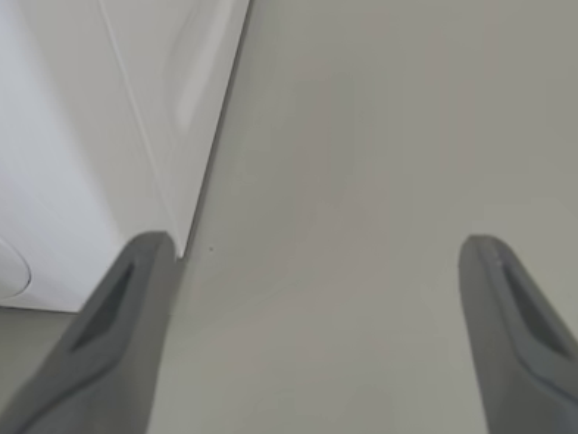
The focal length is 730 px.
Question: Need depth of the spot at pixel (378, 206) from the camera. [mm]
Answer: 455 mm

Question: From the viewpoint of this shot, is the spot at pixel (418, 347) under 260 mm away?
Answer: no

Question: For this image, determine the depth of the spot at pixel (424, 2). [mm]
Answer: 575 mm

